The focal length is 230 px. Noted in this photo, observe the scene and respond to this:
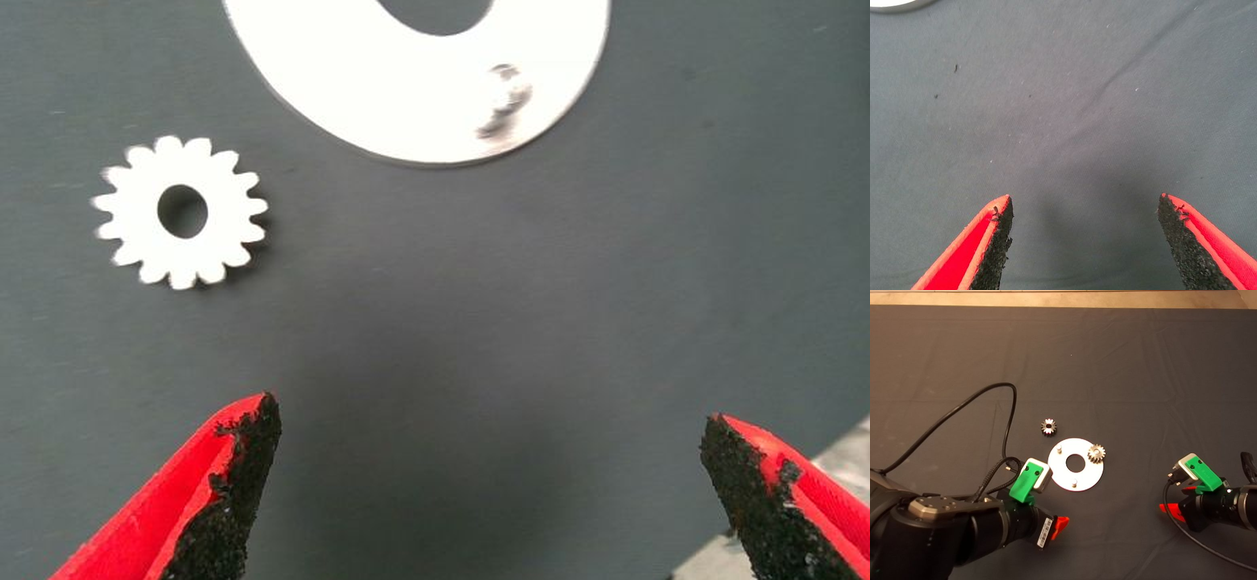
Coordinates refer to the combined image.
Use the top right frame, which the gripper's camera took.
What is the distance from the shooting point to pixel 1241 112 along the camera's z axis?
14.3 centimetres

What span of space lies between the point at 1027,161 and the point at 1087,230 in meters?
0.060

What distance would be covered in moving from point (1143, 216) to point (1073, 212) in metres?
0.045

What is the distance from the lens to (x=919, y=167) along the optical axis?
156 mm

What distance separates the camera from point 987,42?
0.148 metres

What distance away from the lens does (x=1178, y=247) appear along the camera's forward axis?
8.3 centimetres

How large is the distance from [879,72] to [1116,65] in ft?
0.511

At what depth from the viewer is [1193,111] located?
0.144 meters

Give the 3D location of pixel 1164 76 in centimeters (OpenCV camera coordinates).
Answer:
(6.0, -4.6, 14.4)

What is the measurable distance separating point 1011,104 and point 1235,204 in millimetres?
156

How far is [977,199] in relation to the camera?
155mm

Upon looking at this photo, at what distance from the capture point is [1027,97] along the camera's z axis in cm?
14.9

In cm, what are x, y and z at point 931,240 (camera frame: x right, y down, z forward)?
(-9.4, 6.3, 15.8)

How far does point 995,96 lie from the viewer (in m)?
0.150

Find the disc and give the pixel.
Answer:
(894, 5)
